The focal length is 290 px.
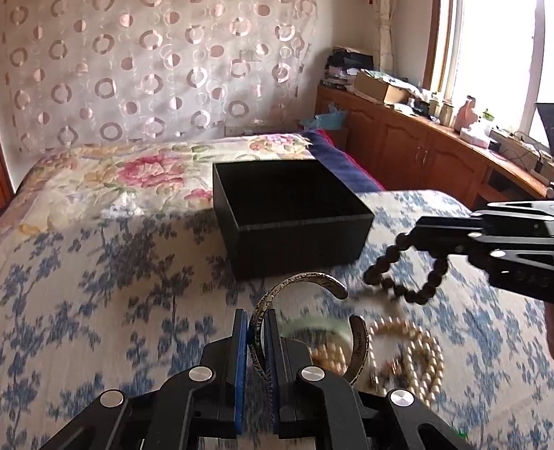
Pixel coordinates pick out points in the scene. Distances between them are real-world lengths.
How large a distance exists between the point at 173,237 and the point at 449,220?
25.5 cm

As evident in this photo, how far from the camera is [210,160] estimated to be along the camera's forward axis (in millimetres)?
1171

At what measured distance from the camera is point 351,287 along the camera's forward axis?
10.01 inches

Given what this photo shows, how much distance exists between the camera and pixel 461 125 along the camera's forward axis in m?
1.333

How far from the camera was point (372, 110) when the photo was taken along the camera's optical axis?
1.698 metres

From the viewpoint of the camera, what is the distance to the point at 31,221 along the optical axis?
61.9 cm

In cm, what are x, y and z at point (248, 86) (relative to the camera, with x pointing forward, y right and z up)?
(194.5, -19.4, 102.6)

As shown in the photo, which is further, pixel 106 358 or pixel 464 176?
pixel 464 176

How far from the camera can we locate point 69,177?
0.915 meters

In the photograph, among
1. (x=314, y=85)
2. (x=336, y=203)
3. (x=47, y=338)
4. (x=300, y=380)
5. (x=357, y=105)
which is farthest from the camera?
(x=314, y=85)

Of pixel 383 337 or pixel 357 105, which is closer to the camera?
pixel 383 337

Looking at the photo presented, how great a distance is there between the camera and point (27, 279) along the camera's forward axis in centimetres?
20.3

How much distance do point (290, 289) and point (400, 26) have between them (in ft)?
7.718

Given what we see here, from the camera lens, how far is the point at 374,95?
5.523 feet

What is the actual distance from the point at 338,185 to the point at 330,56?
7.264 ft

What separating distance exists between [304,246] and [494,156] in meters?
1.439

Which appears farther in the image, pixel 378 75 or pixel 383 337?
pixel 378 75

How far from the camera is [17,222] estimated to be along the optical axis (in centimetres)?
58.6

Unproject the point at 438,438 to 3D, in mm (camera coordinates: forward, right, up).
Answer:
(43, 38, -46)

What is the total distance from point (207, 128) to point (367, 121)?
3.750ft

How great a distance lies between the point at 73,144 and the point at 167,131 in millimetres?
715

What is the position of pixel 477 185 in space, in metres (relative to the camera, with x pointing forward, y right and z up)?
(1.129, 0.971, 0.210)

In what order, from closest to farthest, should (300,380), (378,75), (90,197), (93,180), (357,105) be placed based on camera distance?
(300,380)
(90,197)
(93,180)
(378,75)
(357,105)
